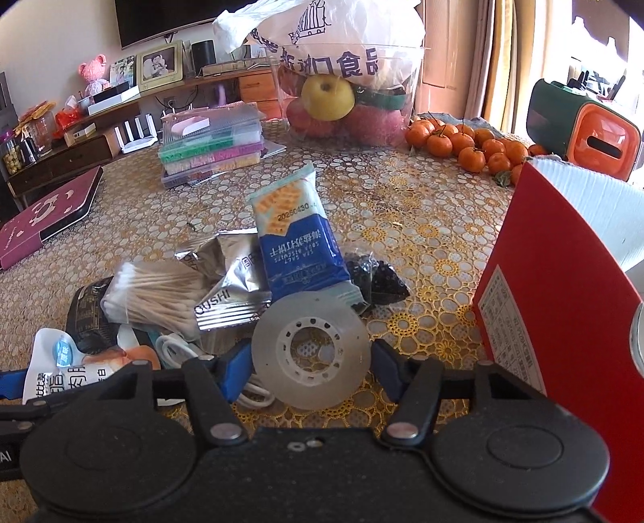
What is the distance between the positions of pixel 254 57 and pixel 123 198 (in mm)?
1501

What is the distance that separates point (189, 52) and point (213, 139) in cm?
158.6

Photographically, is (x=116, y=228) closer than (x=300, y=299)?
No

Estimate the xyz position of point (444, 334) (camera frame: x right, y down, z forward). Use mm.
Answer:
(80, 38, 173)

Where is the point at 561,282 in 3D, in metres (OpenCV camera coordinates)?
(0.100, 0.003, 0.092)

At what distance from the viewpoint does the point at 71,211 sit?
0.286m

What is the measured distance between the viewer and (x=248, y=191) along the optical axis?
12.05 inches

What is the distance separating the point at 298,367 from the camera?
0.129m

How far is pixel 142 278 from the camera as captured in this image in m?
0.173

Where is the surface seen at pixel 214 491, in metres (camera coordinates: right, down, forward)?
(-0.017, 0.037, 0.039)

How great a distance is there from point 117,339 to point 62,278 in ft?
0.505

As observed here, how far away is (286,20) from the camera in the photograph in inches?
9.62

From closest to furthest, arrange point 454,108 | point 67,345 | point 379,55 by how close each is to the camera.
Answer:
point 67,345, point 379,55, point 454,108

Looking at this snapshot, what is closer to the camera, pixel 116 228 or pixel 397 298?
pixel 397 298

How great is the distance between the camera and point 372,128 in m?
0.346

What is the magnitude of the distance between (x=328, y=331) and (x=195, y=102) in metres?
1.803

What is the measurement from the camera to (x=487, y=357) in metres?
0.158

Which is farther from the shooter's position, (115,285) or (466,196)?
(466,196)

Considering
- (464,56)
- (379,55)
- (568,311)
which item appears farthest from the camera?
(464,56)

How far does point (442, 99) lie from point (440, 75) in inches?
5.28

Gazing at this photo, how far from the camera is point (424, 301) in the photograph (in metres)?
0.192

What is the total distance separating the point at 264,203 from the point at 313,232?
0.041m

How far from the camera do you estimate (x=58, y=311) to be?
0.649 feet
